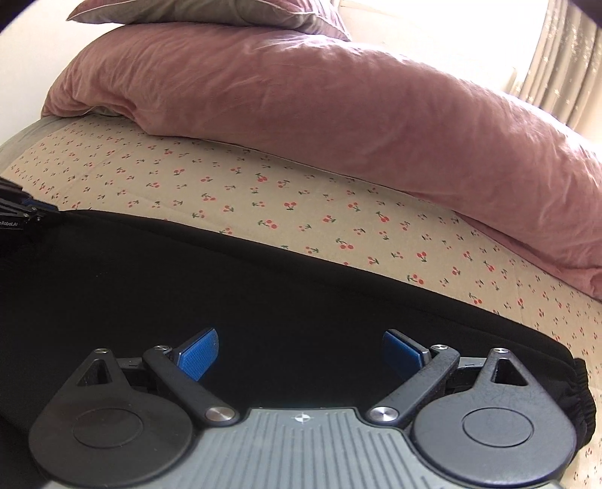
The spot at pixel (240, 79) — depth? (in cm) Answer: 28.3 cm
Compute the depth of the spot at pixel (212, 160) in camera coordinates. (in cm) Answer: 35.2 cm
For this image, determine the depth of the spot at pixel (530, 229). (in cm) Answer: 29.9 cm
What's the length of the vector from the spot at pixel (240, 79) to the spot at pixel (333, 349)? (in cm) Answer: 31.7 cm
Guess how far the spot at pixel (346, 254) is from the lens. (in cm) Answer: 27.0 cm
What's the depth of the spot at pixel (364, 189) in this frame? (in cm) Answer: 35.5 cm
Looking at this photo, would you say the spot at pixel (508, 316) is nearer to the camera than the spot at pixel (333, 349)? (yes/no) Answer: No
